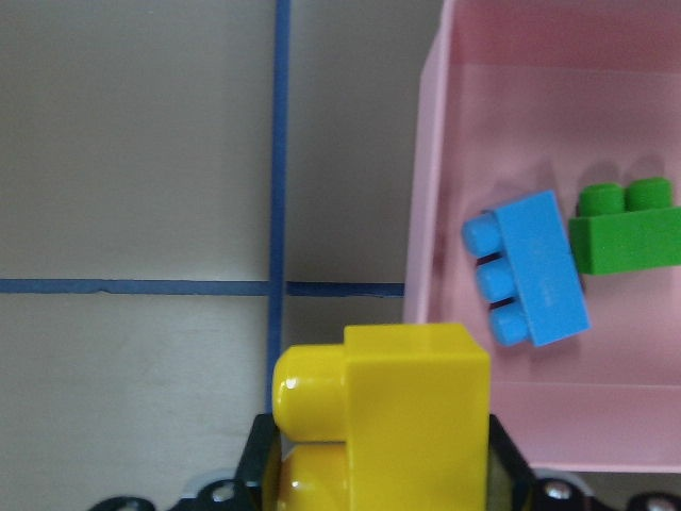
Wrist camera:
The surface at [379, 477] and the surface at [231, 256] sit about 8.5 inches from each other.
distance from the surface at [137, 221] to the surface at [119, 281] is roughly 1.6 inches
The distance from the camera to the surface at [231, 256] is 12.9 inches.
The estimated depth of the surface at [137, 221] from the camera is 12.8 inches.
From the camera, the surface at [235, 112] is more distant than the surface at [379, 477] by 7.1 inches.
